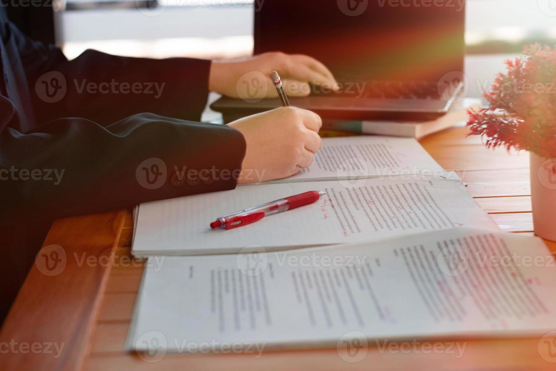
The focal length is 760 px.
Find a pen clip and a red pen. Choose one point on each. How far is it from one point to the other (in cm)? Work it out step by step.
Pen clip: at (244, 220), depth ≈ 82.5 cm
Red pen: at (266, 209), depth ≈ 84.3 cm
Difference across the image ≈ 2.5 cm
Depth difference = 84.3 − 82.5 = 1.8 cm
Distance = √(difference across the image² + depth difference²) = √(2.5² + 1.8²) = 3.1 cm
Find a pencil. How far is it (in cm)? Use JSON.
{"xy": [280, 88], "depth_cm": 101.5}
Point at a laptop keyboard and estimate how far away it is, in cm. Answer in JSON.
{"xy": [385, 91], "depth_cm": 125.1}
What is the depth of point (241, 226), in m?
0.82
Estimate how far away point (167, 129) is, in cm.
89.8
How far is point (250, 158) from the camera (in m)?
0.94
